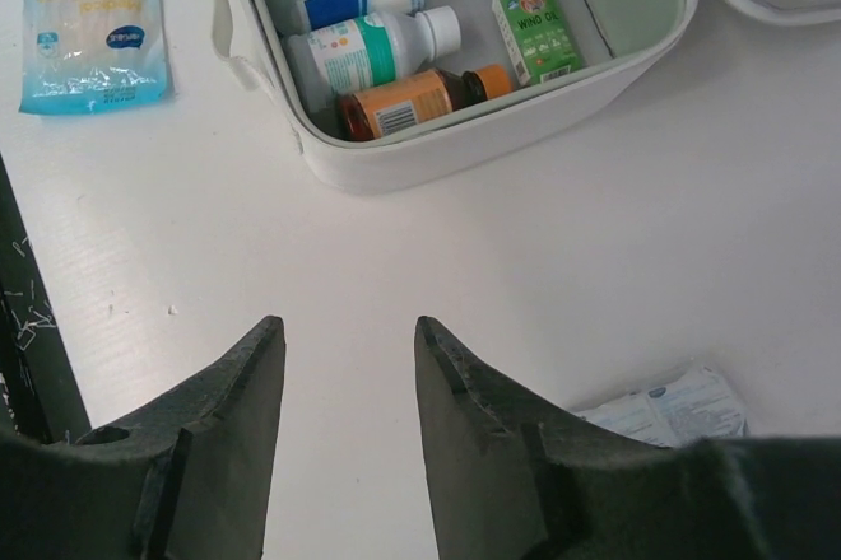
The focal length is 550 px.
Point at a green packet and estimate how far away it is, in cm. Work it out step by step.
Pixel: (543, 54)
Edges: (505, 43), (565, 22)
Size in pixels = √((565 − 505)² + (43 − 22)²) = 64 px
Real size ≈ 3.8 cm
Depth = focal length × real size ÷ size in pixels = 550 × 3.8 ÷ 64 = 32.7 cm
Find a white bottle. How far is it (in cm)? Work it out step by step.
Pixel: (356, 55)
Edges: (365, 17), (387, 82)
Size in pixels = √((387 − 365)² + (82 − 17)²) = 69 px
Real size ≈ 3.8 cm
Depth = focal length × real size ÷ size in pixels = 550 × 3.8 ÷ 69 = 30.3 cm
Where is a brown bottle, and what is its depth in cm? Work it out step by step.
Pixel: (427, 96)
Edges: (341, 122), (506, 74)
Size in pixels = √((506 − 341)² + (122 − 74)²) = 172 px
Real size ≈ 10.2 cm
Depth = focal length × real size ÷ size in pixels = 550 × 10.2 ÷ 172 = 32.6 cm
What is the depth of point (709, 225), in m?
0.348
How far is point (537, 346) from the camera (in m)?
0.338
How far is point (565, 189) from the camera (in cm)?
35.2
